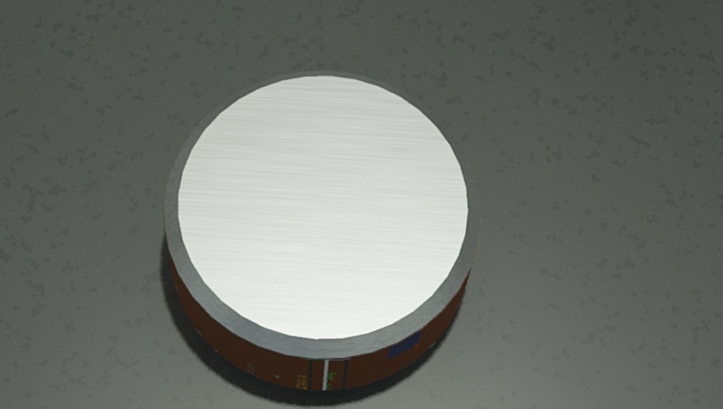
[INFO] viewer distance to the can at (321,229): 41.3 cm
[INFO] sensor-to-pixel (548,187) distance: 46.0 cm
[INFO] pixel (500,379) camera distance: 43.4 cm
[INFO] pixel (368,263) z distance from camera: 40.9 cm
